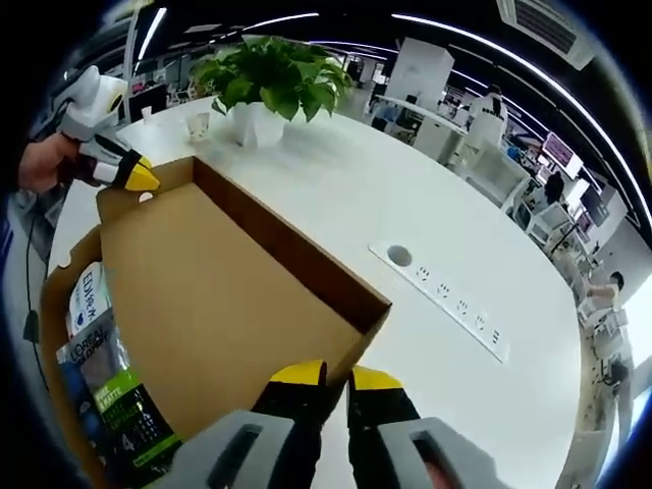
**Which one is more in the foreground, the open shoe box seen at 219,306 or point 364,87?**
I'd say the open shoe box seen at 219,306.

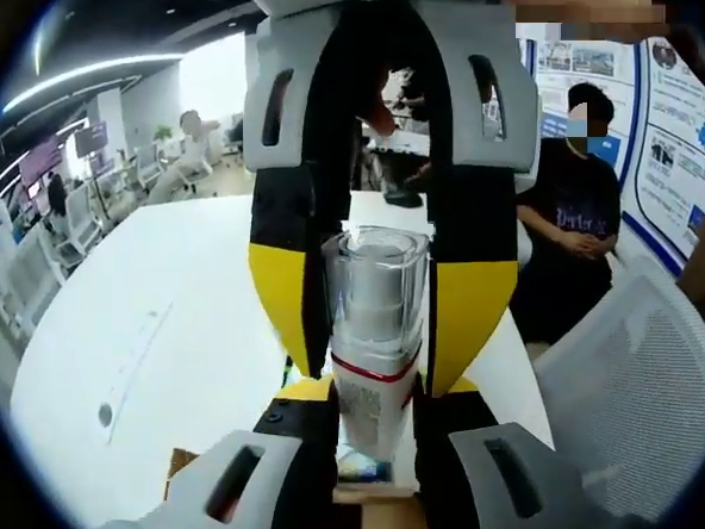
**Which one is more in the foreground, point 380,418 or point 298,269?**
I'd say point 298,269.

